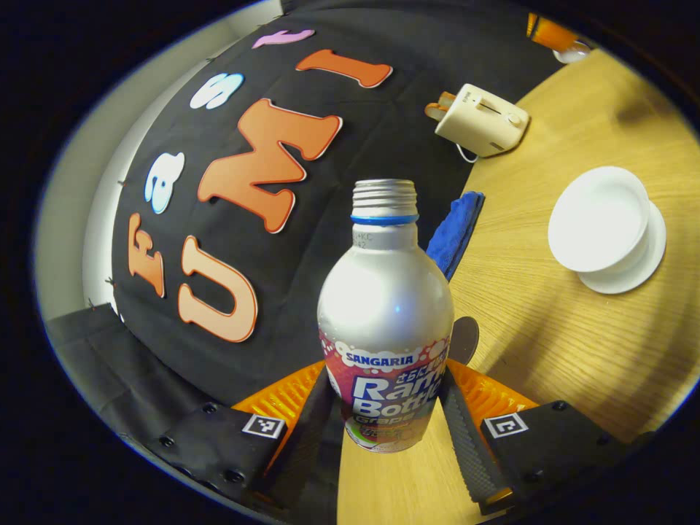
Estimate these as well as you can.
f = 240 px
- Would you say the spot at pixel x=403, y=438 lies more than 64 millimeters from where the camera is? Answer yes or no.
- Yes.
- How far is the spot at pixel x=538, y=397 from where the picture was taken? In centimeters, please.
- 9.8 centimeters.
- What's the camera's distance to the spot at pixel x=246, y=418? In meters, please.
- 0.066 meters.
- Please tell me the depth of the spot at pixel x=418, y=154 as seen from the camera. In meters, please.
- 0.527 meters.
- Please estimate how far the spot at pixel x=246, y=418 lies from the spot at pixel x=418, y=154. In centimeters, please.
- 63.9 centimeters.
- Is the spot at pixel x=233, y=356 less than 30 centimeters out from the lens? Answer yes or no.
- No.
